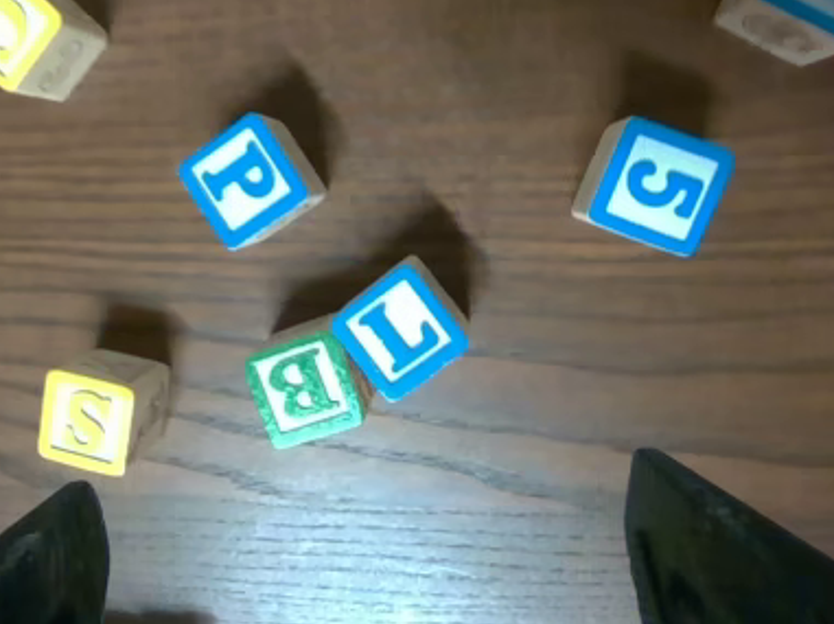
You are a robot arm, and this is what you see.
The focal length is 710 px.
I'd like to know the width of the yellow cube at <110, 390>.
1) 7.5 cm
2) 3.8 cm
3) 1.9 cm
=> 2) 3.8 cm
